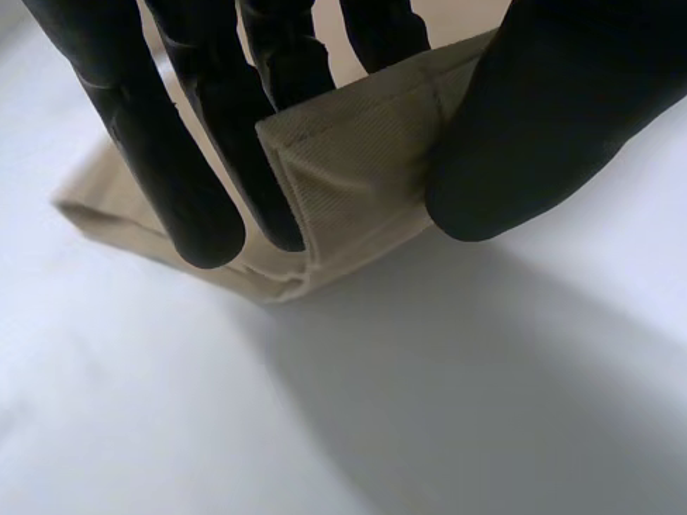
**Can you measure the spot at (28, 80) to the spot at (0, 66)? Report lengths in mm.**
It's about 63 millimeters.

**quick check: the spot at (14, 180) or the spot at (4, 72) closer to cam?**
The spot at (14, 180) is the nearer one.

**Which is closer: the spot at (28, 80), the spot at (20, 176)?**
The spot at (20, 176) is closer to the camera.

**Give me the depth of the spot at (58, 152). Report lengths in mm.**
515 millimeters.

**Find the distance between the spot at (79, 141) and the camera. Report lengths in mm.**
About 517 millimeters from the camera.

**Need depth of the spot at (0, 66) from the camera. Report lengths in mm.**
I'd estimate 624 millimeters.

